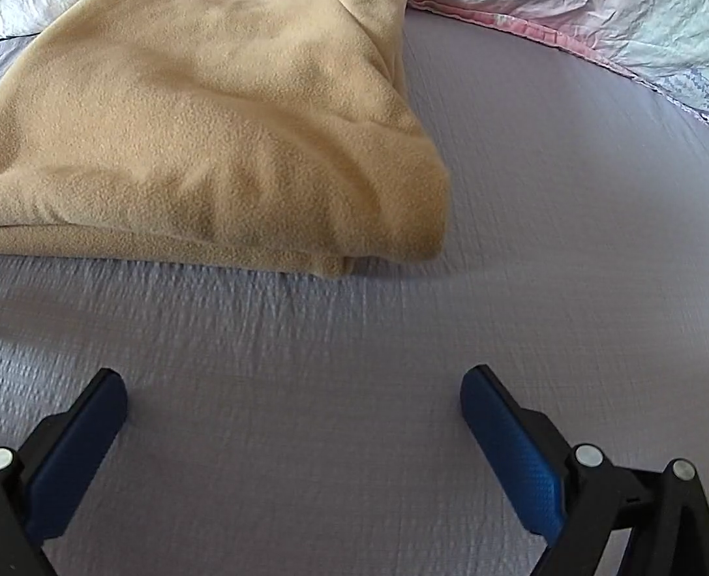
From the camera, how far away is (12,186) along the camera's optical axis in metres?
0.085

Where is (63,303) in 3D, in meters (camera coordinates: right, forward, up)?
(-0.093, 0.104, -0.006)

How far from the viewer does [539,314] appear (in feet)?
0.428

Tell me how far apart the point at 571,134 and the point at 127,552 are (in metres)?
0.274

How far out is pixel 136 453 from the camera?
8.7 centimetres

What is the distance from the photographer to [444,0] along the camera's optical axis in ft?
0.835

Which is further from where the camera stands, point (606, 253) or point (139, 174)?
point (606, 253)

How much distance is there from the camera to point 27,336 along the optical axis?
9.5 cm

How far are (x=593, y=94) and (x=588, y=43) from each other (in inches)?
3.37

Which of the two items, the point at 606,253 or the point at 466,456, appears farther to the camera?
the point at 606,253

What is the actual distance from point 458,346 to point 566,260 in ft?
0.217

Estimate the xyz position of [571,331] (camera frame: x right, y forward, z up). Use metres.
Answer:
(0.079, 0.128, -0.016)

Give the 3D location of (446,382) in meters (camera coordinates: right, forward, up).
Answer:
(0.027, 0.113, -0.028)

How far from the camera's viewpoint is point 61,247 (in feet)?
0.335

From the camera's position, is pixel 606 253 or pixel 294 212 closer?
pixel 294 212

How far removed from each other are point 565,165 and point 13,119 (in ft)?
0.815

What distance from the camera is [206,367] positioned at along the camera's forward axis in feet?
0.340

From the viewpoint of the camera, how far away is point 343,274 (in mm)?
125

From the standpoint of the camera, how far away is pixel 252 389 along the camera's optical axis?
10.3cm

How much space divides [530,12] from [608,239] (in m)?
0.233

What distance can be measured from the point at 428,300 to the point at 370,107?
64 millimetres
